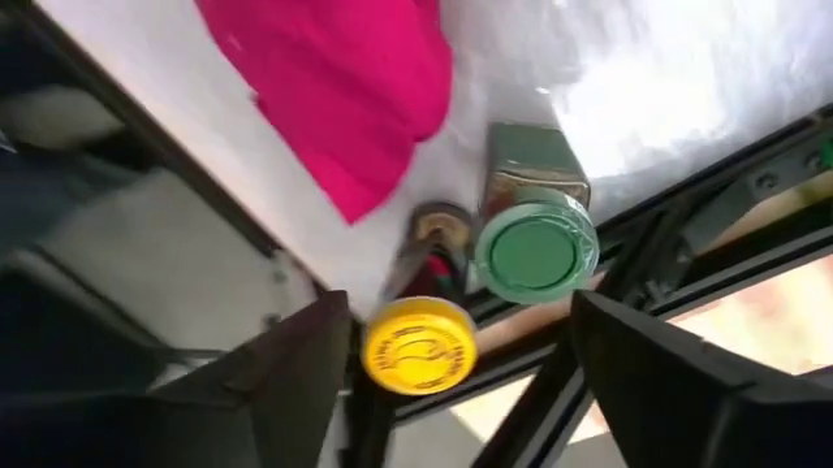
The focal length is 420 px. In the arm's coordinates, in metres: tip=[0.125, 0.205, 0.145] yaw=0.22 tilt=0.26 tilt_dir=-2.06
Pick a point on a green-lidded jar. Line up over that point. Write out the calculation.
Green-lidded jar: at (535, 247)
Where the gripper would land: (484, 141)
Offset right in the picture ~ 0.022 m
Offset up in the picture ~ -0.011 m
Picture right, in the arm's axes = (cos(yaw), sin(yaw)) = (cos(0.22), sin(0.22)) = (0.976, 0.218)
Picture up, in the arm's axes = (-sin(yaw), cos(yaw)) = (-0.218, 0.976)
Move = offset right * picture right + offset up * picture up = 0.022 * (0.976, 0.218) + (-0.011) * (-0.218, 0.976) = (0.024, -0.006) m
Goal = tip + move = (0.125, 0.205) + (0.024, -0.006) = (0.149, 0.199) m
Distance to move = sqrt(0.024**2 + (-0.006)**2) = 0.025 m
Lined up already (within 0.02 m)? 0.025 >= 0.02, so no
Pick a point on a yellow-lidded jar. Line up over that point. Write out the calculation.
Yellow-lidded jar: at (418, 345)
Where the gripper would land: (484, 141)
Offset right in the picture ~ -0.020 m
Offset up in the picture ~ -0.063 m
Picture right, in the arm's axes = (cos(yaw), sin(yaw)) = (cos(0.22), sin(0.22)) = (0.976, 0.218)
Picture up, in the arm's axes = (-sin(yaw), cos(yaw)) = (-0.218, 0.976)
Move = offset right * picture right + offset up * picture up = -0.020 * (0.976, 0.218) + (-0.063) * (-0.218, 0.976) = (-0.006, -0.066) m
Goal = tip + move = (0.125, 0.205) + (-0.006, -0.066) = (0.119, 0.139) m
Distance to move = sqrt((-0.006)**2 + (-0.066)**2) = 0.066 m
Lined up already (within 0.02 m)? 0.066 >= 0.02, so no
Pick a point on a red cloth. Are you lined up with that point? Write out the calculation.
Red cloth: at (352, 91)
Where the gripper would land: (484, 141)
Offset right in the picture ~ -0.058 m
Offset up in the picture ~ 0.030 m
Picture right, in the arm's axes = (cos(yaw), sin(yaw)) = (cos(0.22), sin(0.22)) = (0.976, 0.218)
Picture up, in the arm's axes = (-sin(yaw), cos(yaw)) = (-0.218, 0.976)
Move = offset right * picture right + offset up * picture up = -0.058 * (0.976, 0.218) + 0.030 * (-0.218, 0.976) = (-0.063, 0.017) m
Goal = tip + move = (0.125, 0.205) + (-0.063, 0.017) = (0.062, 0.222) m
Distance to move = sqrt((-0.063)**2 + 0.017**2) = 0.065 m
Lined up (within 0.02 m)? 0.065 >= 0.02, so no
